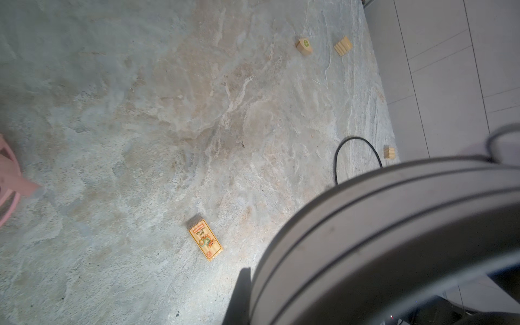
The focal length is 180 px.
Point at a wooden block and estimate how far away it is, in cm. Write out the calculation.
Pixel: (201, 233)
Opposite edges: (195, 224), (215, 255)
Size in pixels = sqrt((215 - 195)^2 + (255 - 224)^2) = 37 px
Real size ≈ 5.8 cm
Depth = focal length * real size / size in pixels = 180 * 5.8 / 37 = 28.2 cm
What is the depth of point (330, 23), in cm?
47.1
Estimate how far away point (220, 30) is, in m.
0.34
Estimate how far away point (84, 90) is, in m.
0.25
